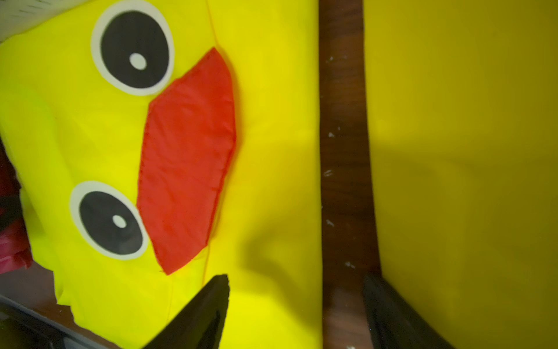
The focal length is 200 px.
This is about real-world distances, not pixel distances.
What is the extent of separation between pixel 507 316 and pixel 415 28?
10.7cm

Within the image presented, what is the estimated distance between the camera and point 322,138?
9.5 centimetres

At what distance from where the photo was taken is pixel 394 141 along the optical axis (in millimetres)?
78

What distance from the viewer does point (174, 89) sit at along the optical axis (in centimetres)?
10.1

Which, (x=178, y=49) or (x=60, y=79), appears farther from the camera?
(x=60, y=79)

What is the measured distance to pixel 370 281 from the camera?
0.08 m

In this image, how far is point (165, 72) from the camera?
10.5cm

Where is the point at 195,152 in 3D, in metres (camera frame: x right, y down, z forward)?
(-0.047, -0.011, 0.102)

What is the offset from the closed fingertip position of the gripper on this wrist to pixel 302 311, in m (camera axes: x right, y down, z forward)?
(0.004, 0.017, 0.009)

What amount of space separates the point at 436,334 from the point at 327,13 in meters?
0.12

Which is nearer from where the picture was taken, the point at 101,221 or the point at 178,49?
the point at 178,49

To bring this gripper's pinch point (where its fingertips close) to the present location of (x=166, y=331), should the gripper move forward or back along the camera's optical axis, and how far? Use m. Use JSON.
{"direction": "back", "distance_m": 0.029}

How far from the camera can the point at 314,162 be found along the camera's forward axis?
9.2 centimetres

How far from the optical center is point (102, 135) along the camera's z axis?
122 millimetres

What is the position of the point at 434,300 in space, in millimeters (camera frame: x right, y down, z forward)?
(61, 48, 80)

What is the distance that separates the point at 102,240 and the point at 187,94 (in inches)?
4.98

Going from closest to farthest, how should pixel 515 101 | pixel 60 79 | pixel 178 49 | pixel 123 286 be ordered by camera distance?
pixel 515 101
pixel 178 49
pixel 60 79
pixel 123 286

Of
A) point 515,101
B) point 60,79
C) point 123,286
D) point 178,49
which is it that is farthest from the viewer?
point 123,286

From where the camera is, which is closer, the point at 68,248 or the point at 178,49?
the point at 178,49

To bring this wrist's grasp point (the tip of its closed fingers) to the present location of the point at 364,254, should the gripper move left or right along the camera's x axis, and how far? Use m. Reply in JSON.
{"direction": "right", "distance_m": 0.034}

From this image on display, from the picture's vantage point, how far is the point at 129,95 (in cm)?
11.3

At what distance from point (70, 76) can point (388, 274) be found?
20.9cm

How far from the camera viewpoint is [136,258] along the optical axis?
136mm

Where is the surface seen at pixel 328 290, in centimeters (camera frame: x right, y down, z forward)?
(2.4, 5.8, 10.6)

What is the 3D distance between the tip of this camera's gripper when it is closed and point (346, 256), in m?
0.03
